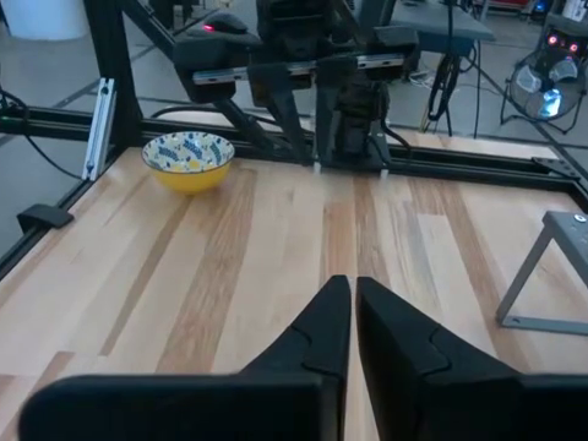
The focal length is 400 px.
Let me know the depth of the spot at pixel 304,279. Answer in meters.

0.436 m

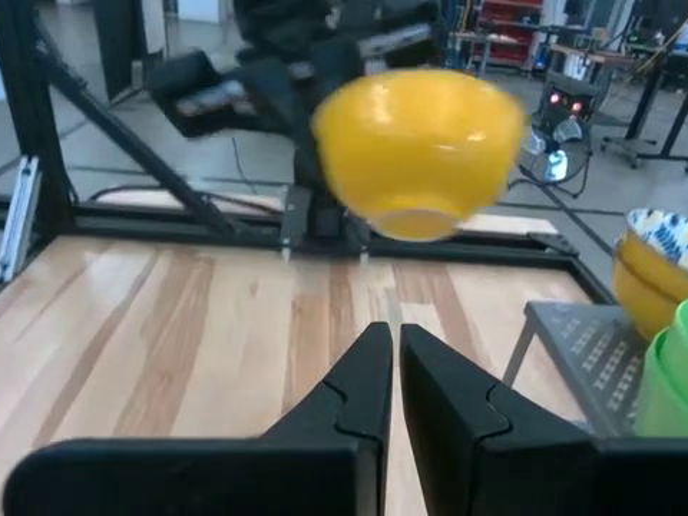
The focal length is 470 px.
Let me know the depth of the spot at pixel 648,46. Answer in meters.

3.941 m

